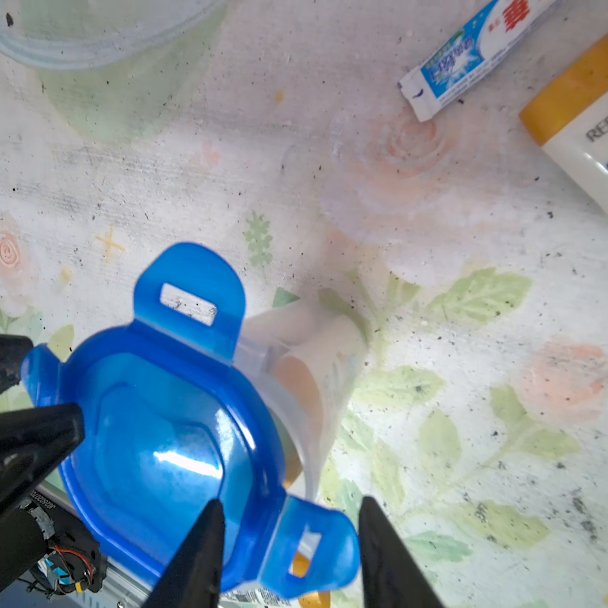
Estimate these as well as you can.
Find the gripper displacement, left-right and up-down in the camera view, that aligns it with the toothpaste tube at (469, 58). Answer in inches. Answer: 4 inches to the right / 5 inches up
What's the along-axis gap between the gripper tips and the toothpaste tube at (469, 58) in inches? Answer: About 6 inches
